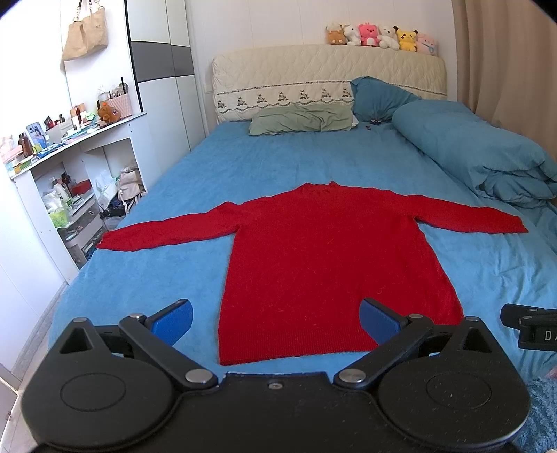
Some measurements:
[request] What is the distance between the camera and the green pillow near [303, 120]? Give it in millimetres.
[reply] 1372
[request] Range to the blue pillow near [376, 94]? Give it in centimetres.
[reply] 143.5
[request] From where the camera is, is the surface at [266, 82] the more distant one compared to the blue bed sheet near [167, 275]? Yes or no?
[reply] Yes.
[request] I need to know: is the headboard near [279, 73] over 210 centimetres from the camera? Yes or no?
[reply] No.
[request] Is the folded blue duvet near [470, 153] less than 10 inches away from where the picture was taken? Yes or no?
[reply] No.
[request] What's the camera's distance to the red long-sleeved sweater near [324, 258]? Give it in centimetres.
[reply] 52.1
